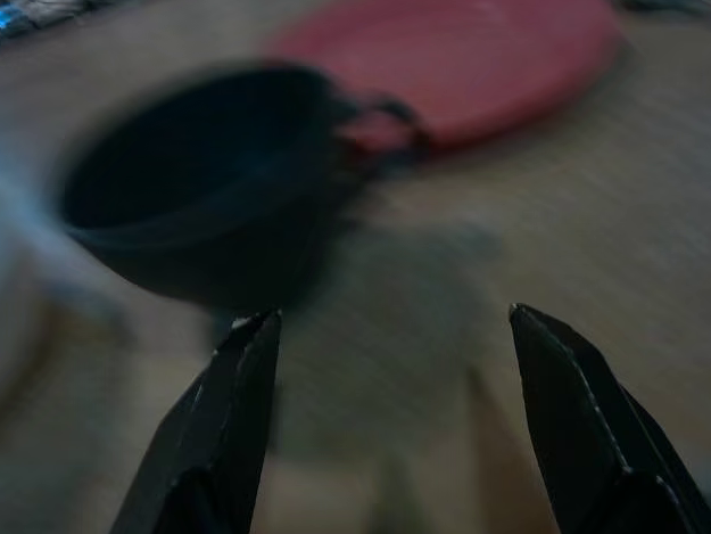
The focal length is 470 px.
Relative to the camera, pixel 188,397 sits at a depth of 3 inches.
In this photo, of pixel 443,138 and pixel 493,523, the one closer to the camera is pixel 493,523.
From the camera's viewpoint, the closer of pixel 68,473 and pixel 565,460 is pixel 565,460.
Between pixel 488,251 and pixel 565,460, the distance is 4 inches.
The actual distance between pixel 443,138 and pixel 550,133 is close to 2 inches.
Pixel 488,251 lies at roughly 7 inches from the camera.
